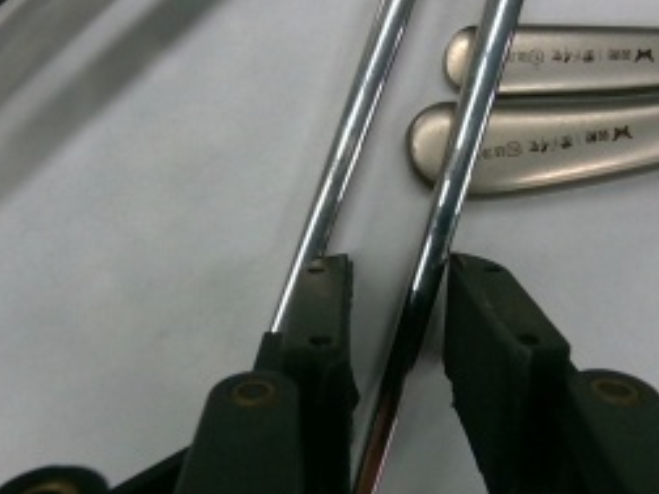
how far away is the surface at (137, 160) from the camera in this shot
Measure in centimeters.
Approx. 10.8 cm.
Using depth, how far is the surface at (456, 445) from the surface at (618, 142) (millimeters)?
Approx. 67 mm.
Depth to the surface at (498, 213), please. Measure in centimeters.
Approx. 11.0 cm.
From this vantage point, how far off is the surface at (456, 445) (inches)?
Approx. 4.4 in.
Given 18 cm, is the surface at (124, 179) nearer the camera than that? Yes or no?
Yes.
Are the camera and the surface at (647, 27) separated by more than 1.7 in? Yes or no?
Yes.
